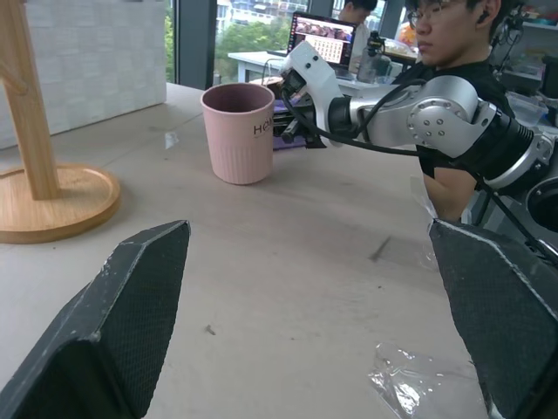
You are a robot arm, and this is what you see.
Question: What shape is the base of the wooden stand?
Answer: Round, like a disc

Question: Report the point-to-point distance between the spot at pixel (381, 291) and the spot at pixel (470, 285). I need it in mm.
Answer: 228 millimeters

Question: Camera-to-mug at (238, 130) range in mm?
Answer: 359 millimeters

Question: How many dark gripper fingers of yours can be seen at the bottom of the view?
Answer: Two of your dark gripper fingers are visible.

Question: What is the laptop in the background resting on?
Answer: The laptop is resting on a table near the windows.

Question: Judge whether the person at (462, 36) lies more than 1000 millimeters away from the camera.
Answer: no

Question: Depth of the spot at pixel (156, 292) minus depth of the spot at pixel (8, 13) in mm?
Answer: -174 millimeters

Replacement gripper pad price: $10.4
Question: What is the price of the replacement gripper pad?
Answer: The replacement gripper pad costs $10.4.

